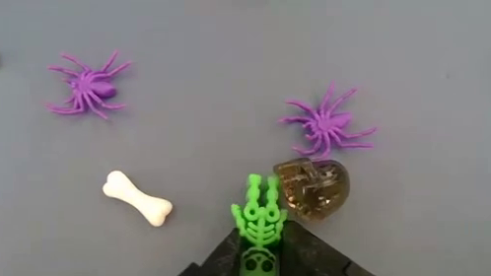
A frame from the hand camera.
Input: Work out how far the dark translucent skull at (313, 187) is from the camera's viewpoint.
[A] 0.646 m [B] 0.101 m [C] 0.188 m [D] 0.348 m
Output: B
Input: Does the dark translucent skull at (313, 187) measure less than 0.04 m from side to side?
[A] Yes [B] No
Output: A
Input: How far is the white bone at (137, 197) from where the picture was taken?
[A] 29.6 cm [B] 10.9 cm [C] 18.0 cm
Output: B
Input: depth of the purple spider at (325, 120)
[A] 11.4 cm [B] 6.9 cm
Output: A
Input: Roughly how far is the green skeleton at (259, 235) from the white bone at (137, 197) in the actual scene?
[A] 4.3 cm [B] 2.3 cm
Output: A
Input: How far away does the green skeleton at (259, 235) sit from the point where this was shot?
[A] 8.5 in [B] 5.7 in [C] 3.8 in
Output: C
